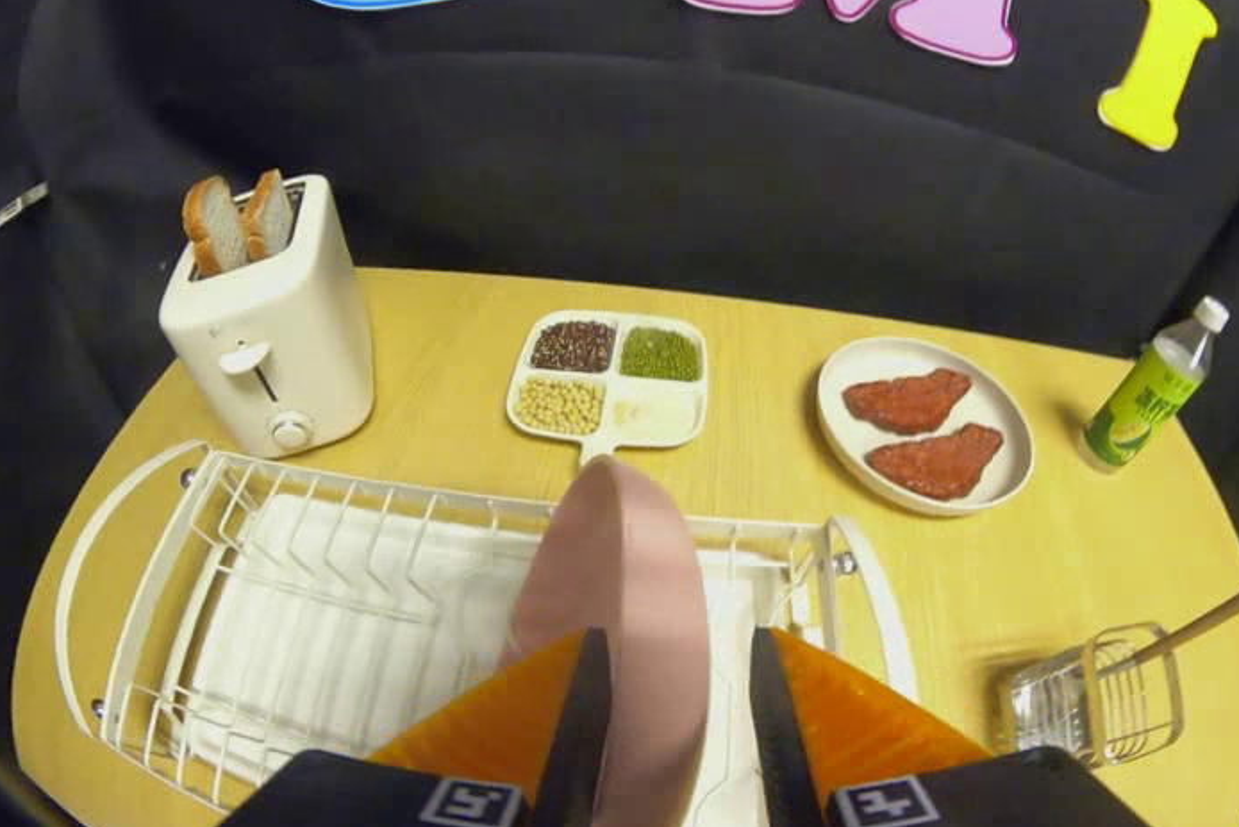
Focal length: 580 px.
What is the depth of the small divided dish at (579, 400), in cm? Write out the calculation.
Actual span ~ 16.4 cm
Edge pixels: (507, 386), (707, 386)
Apparent span = 707 - 507 = 200 px
Distance from the camera = focal length * actual span / apparent span = 580 * 16.4 / 200 = 47.6 cm
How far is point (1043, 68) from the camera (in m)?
0.452
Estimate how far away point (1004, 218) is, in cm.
61.0
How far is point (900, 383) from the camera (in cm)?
50.3
